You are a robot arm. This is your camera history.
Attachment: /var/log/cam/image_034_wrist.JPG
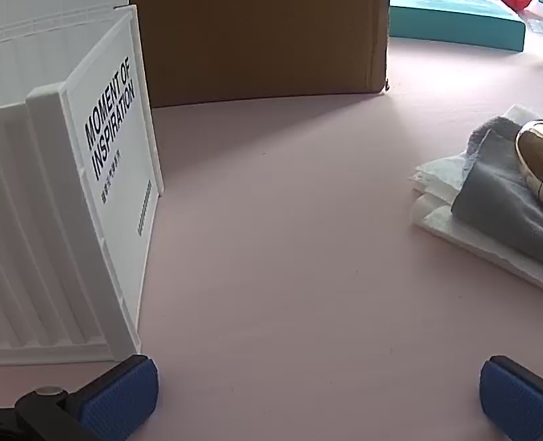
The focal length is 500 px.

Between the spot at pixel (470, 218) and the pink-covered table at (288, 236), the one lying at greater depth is the pink-covered table at (288, 236).
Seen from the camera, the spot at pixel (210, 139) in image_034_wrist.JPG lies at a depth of 30 cm.
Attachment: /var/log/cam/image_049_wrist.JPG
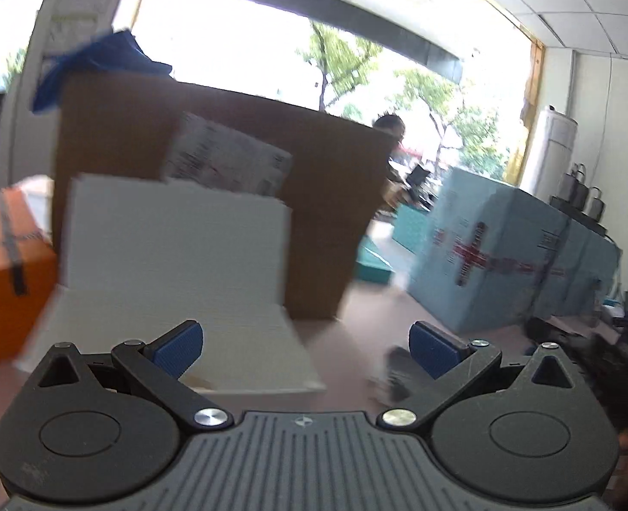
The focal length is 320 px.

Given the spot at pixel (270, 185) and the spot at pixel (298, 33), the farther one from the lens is the spot at pixel (298, 33).
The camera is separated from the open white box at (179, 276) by 27 cm.
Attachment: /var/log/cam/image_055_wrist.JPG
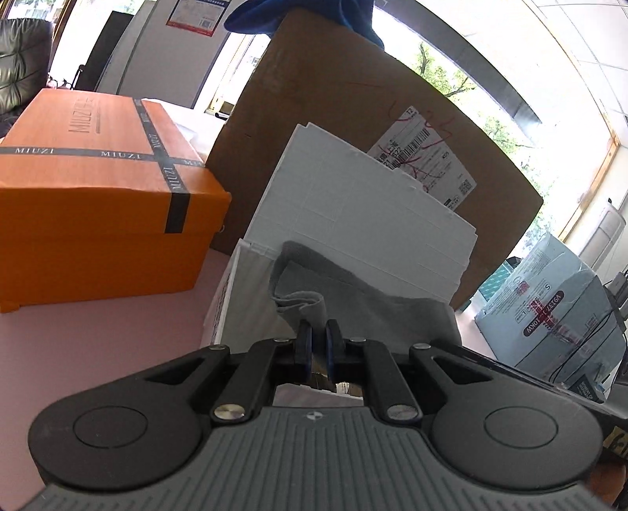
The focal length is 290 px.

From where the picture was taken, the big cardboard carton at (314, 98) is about 25 cm away.
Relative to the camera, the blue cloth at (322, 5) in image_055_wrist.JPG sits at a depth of 19 cm.
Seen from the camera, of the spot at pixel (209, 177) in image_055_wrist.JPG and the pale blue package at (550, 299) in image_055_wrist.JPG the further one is the pale blue package at (550, 299) in image_055_wrist.JPG.
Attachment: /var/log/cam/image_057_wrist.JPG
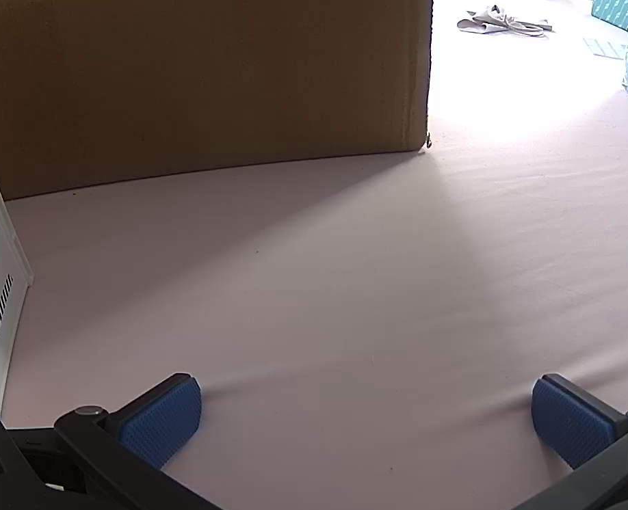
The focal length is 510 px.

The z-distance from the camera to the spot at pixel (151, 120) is 26 cm.
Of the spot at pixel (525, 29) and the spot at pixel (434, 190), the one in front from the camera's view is the spot at pixel (434, 190).
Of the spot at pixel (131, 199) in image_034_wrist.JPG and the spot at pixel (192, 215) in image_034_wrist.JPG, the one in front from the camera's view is the spot at pixel (131, 199) in image_034_wrist.JPG.
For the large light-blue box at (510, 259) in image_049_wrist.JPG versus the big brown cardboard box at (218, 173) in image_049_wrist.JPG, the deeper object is the large light-blue box.
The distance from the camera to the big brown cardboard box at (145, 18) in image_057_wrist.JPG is 22 cm.
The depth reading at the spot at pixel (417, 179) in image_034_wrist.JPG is 24 cm.
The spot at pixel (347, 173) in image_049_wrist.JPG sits 39 cm from the camera.
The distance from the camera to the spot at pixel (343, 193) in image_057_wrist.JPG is 25 cm.
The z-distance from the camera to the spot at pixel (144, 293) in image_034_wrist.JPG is 19 cm.
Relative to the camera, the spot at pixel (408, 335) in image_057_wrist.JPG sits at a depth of 17 cm.
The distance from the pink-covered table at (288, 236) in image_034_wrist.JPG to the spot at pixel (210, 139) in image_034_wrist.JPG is 11 cm.
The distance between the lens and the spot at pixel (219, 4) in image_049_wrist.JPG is 256 cm.
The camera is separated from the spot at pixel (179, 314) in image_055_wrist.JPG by 24 cm.
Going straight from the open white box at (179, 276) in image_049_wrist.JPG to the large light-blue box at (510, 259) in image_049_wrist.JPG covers 54 cm.
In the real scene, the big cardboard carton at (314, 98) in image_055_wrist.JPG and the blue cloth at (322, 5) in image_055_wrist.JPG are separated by 10 cm, point to point.
